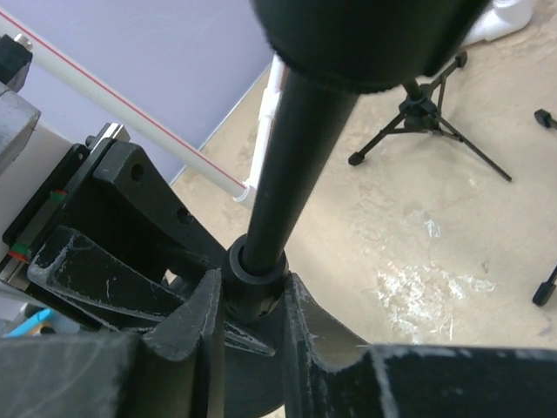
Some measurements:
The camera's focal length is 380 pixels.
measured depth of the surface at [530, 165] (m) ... 0.39
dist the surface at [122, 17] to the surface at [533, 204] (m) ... 0.67
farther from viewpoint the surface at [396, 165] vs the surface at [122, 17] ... surface at [122, 17]
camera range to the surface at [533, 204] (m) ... 0.37
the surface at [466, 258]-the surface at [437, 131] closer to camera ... surface at [466, 258]
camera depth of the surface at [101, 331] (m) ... 0.19
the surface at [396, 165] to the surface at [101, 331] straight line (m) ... 0.40
